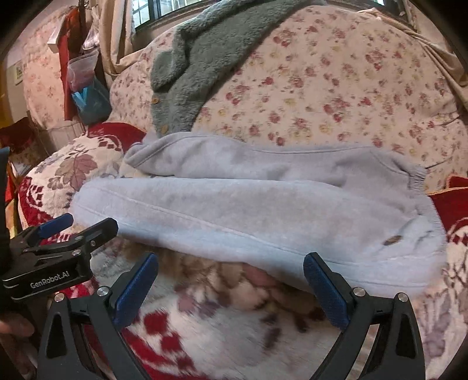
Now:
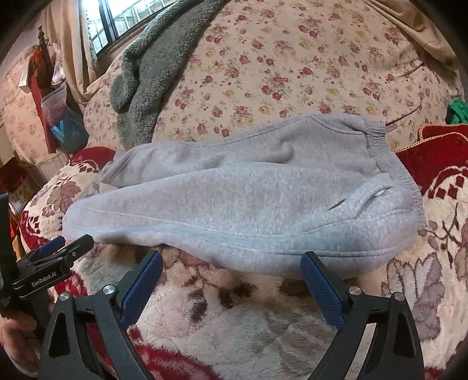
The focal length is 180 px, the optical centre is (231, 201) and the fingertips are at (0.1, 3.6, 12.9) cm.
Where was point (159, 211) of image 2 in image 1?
[218, 216]
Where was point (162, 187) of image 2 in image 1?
[230, 190]
